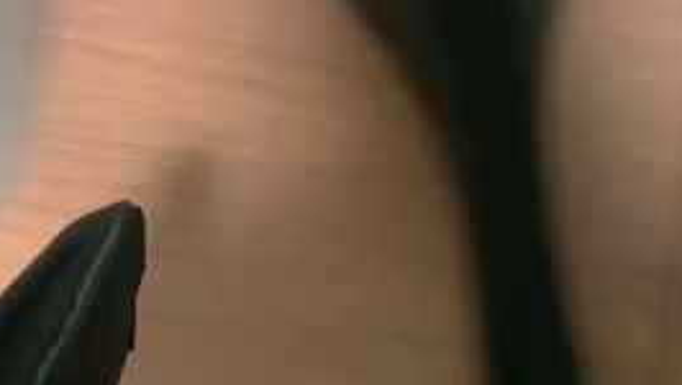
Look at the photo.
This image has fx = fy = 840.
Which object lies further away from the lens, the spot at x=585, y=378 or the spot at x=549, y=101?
spot at x=549, y=101
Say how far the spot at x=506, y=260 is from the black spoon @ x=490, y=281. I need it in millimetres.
5
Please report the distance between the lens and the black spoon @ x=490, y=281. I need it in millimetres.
151
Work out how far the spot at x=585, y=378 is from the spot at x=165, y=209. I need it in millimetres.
86
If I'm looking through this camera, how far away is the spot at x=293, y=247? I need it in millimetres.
161
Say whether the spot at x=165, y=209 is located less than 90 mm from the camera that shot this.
No
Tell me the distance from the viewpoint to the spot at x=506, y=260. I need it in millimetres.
151
